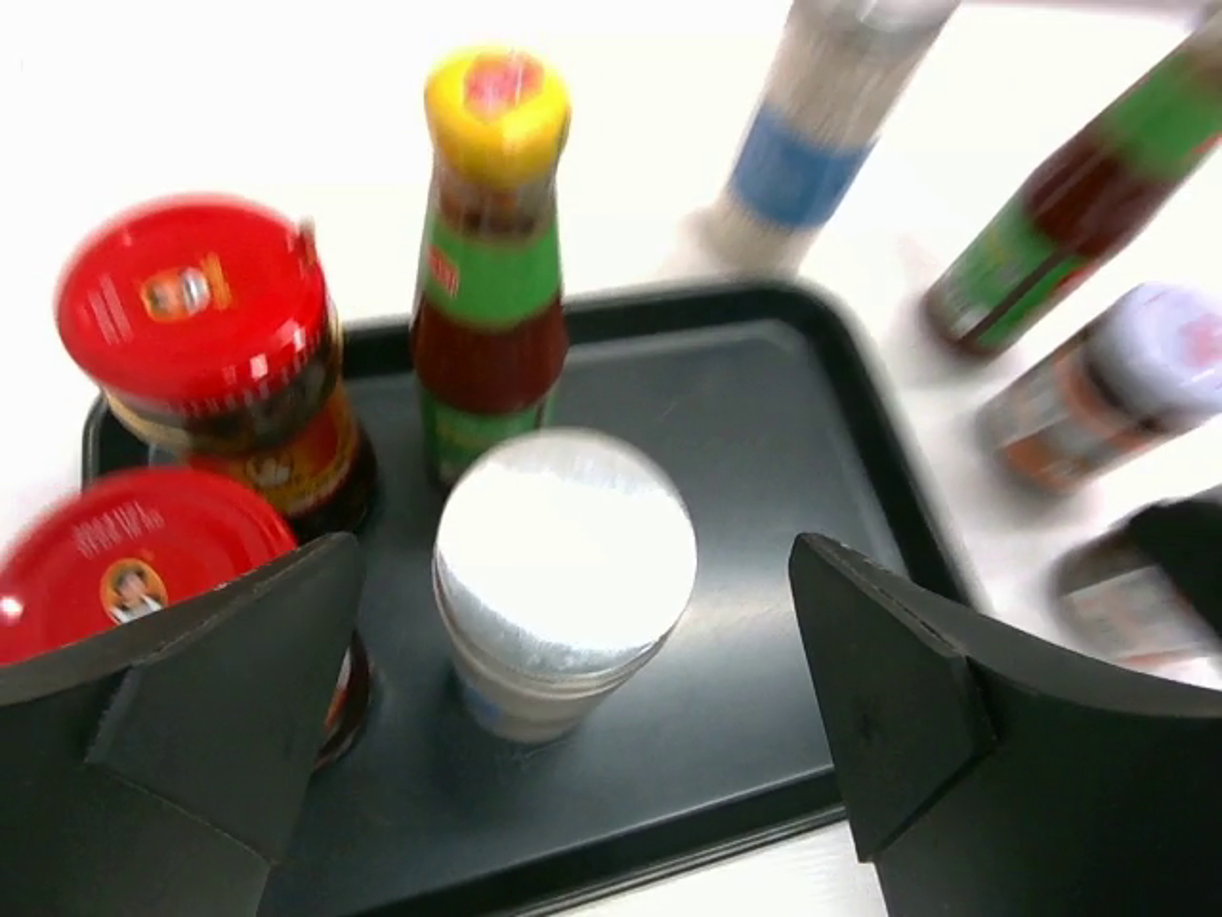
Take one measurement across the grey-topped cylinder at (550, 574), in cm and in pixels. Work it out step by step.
Actual size ≈ 5.6 cm
Opposite edges: (465, 477), (634, 669)
Size in pixels = √((634 - 465)² + (669 - 477)²) = 256 px
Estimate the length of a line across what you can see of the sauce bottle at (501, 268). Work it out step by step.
Actual size ≈ 3.9 cm
Opposite edges: (420, 267), (559, 269)
Size in pixels = √((559 - 420)² + (269 - 267)²) = 139 px
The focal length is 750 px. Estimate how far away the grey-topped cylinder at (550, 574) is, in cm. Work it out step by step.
Distance from the camera = focal length · actual size / size in pixels = 750 · 5.6 / 256 = 16.4 cm
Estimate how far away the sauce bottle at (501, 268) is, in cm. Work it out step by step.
Distance from the camera = focal length · actual size / size in pixels = 750 · 3.9 / 139 = 21.0 cm
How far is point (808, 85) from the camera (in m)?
0.301
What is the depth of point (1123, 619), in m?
0.315
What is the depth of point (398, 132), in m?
0.407
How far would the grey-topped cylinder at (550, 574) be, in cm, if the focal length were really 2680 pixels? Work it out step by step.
Distance from the camera = focal length · actual size / size in pixels = 2680 · 5.6 / 256 = 58.6 cm
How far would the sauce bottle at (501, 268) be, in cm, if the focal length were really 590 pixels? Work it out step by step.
Distance from the camera = focal length · actual size / size in pixels = 590 · 3.9 / 139 = 16.6 cm
